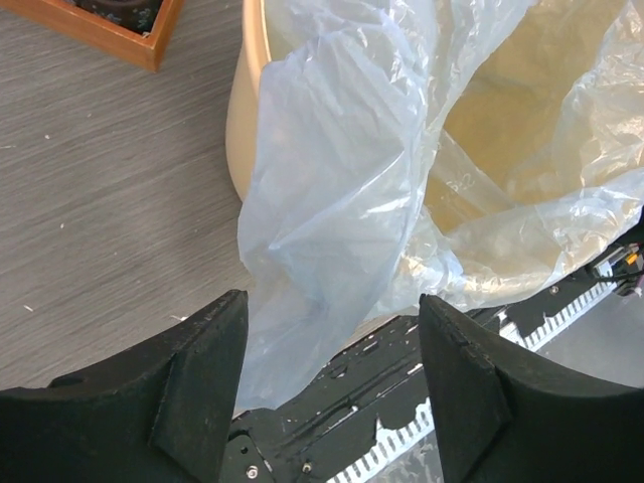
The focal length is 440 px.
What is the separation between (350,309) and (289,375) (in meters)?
0.038

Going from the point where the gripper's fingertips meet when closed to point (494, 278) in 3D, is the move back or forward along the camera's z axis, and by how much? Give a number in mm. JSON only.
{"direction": "forward", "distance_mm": 48}

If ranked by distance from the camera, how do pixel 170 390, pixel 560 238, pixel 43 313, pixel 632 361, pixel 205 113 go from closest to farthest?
pixel 170 390 < pixel 560 238 < pixel 43 313 < pixel 205 113 < pixel 632 361

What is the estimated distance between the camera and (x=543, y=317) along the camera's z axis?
512 mm

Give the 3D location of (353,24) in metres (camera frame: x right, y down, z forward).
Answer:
(0.010, -0.066, 0.133)

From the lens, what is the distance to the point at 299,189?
0.142 metres

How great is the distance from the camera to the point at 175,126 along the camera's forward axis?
1.284 feet

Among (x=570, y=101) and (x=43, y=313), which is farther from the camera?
(x=43, y=313)

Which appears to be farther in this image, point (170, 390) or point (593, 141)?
point (593, 141)

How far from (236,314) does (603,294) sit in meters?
0.575

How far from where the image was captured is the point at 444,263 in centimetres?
17.2

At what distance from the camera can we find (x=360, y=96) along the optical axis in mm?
130

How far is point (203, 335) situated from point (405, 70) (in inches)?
3.78

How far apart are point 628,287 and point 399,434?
0.374m

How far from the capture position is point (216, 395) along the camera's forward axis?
107 mm

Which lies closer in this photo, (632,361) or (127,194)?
(127,194)

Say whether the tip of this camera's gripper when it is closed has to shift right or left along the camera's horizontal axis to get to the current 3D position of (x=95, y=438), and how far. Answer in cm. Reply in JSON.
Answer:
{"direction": "left", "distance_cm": 3.2}

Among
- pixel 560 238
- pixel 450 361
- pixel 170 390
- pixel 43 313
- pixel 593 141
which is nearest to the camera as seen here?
pixel 170 390

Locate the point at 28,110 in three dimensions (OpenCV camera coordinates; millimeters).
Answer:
(-236, -106, 357)

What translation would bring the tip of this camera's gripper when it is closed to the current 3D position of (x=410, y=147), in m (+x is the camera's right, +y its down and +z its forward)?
(0.023, -0.047, -0.018)

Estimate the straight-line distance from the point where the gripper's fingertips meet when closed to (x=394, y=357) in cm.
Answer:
32.8

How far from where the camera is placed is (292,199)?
14.3 centimetres

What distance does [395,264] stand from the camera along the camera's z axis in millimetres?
139

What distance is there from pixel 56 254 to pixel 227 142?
166 mm

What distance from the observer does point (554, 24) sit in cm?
25.4

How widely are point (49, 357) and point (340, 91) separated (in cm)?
34.7

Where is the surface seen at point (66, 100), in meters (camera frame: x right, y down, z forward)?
(-0.210, -0.117, 0.365)
